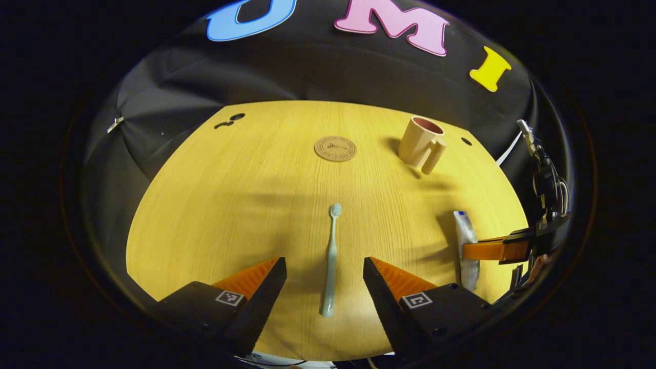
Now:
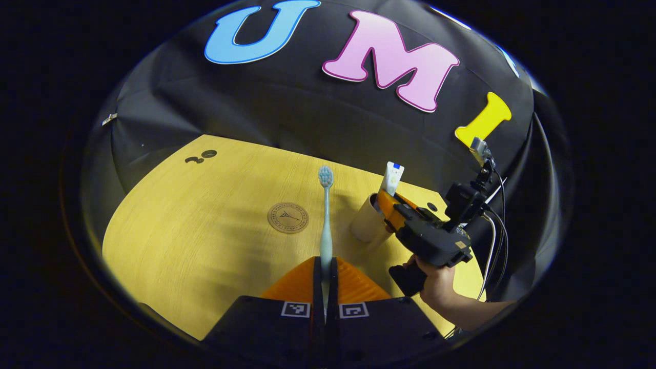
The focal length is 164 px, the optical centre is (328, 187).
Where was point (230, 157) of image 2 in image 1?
[259, 115]
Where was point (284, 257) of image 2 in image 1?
[341, 184]
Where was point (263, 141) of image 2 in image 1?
[288, 96]
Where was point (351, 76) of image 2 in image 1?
[363, 29]
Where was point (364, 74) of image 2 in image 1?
[373, 27]
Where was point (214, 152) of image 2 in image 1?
[242, 115]
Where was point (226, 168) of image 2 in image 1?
[258, 124]
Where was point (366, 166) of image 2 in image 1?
[396, 105]
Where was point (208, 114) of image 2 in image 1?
[227, 86]
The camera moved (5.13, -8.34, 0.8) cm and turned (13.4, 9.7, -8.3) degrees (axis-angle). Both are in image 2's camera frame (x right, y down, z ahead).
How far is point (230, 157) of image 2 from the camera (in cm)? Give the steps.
Same point in image 1: (259, 115)
Lens distortion: too large to triangulate
Depth by eye ≈ 46.2 cm
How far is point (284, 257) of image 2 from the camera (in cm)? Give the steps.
Same point in image 1: (341, 184)
Lens distortion: too large to triangulate
Depth by eye ≈ 26.7 cm
